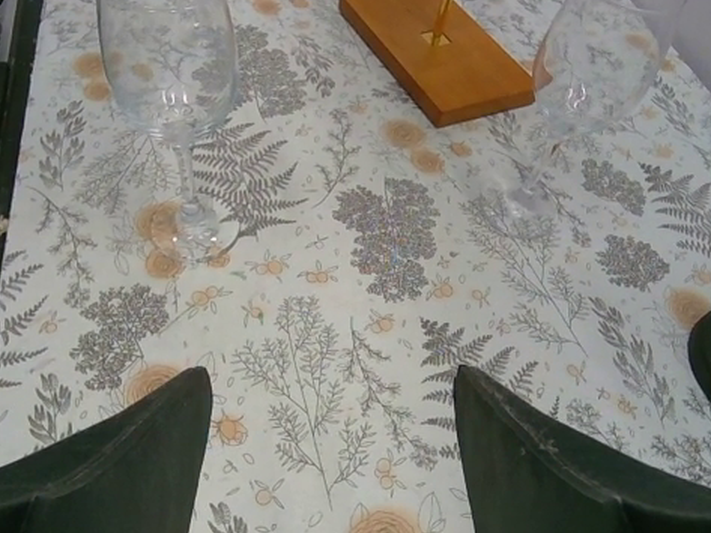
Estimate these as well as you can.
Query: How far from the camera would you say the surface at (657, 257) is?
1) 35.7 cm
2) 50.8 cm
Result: 2
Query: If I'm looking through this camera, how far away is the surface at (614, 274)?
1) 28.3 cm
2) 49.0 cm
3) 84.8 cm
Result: 2
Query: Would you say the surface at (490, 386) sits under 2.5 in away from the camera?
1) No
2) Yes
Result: 1
